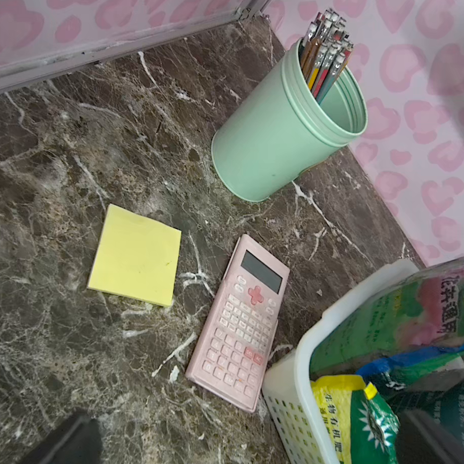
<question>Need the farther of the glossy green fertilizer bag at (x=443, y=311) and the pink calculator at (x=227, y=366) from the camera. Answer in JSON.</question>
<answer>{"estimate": "pink calculator"}</answer>
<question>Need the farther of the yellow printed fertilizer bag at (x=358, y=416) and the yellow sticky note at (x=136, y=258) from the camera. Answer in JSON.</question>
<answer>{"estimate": "yellow sticky note"}</answer>
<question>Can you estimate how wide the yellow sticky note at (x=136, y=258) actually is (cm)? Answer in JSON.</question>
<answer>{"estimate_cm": 7.3}</answer>
